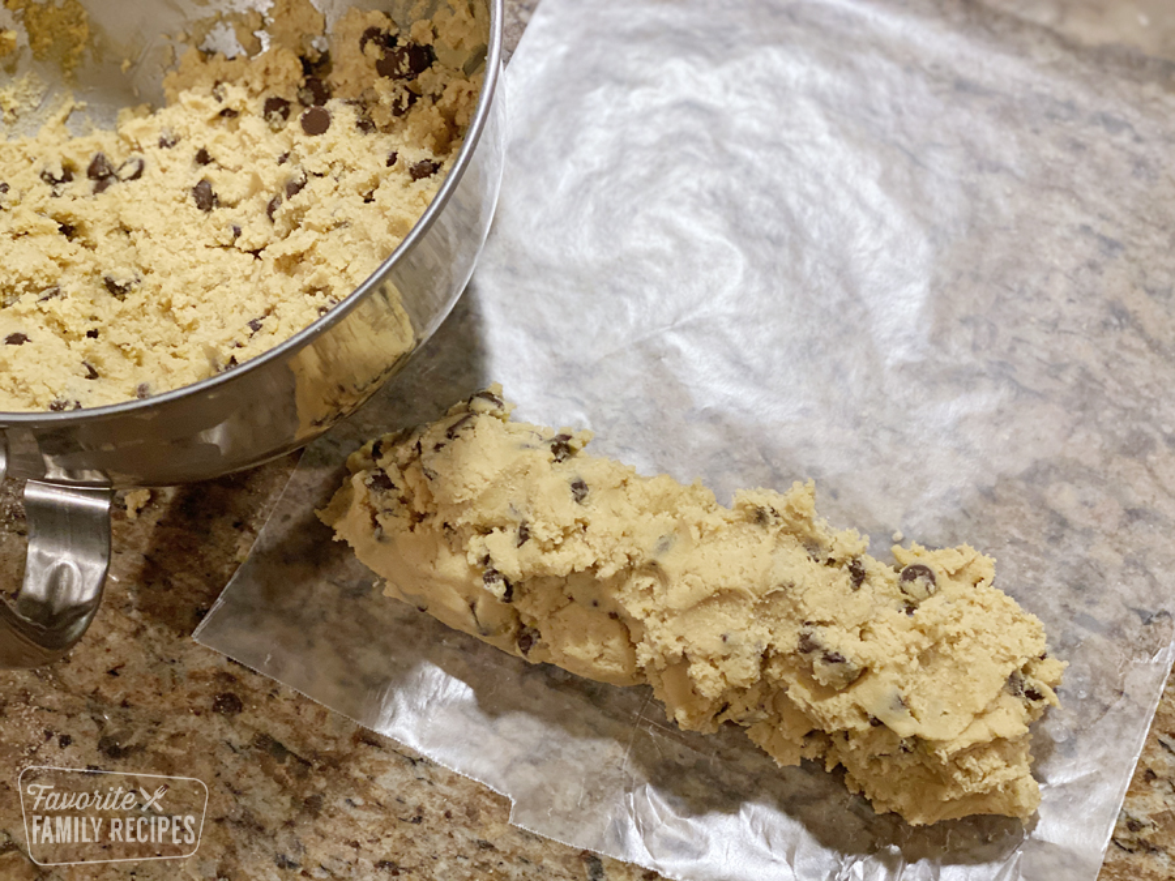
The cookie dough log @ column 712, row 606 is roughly 3.1 inches across.
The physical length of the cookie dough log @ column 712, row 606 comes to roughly 9.3 inches.
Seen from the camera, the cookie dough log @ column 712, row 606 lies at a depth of 16.3 inches.
